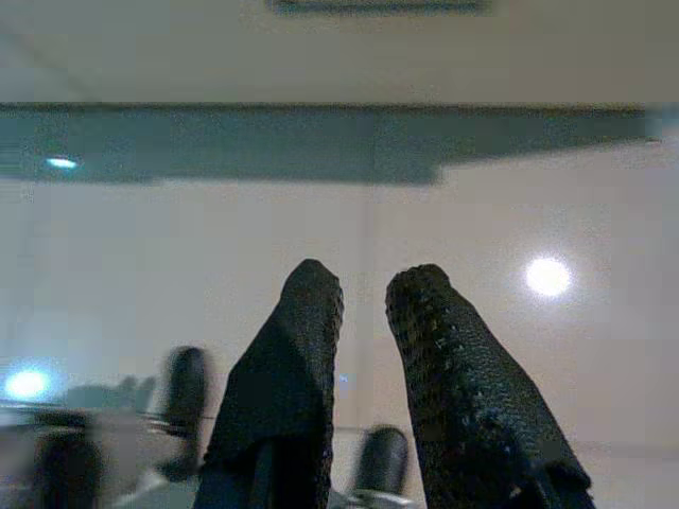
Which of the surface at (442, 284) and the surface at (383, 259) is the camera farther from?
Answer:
That's the surface at (383, 259).
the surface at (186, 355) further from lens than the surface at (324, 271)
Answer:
Yes
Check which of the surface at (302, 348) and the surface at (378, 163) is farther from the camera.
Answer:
Probably the surface at (378, 163).
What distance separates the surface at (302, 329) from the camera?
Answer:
2.8 in.
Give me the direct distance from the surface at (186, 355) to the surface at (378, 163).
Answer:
16.4 in
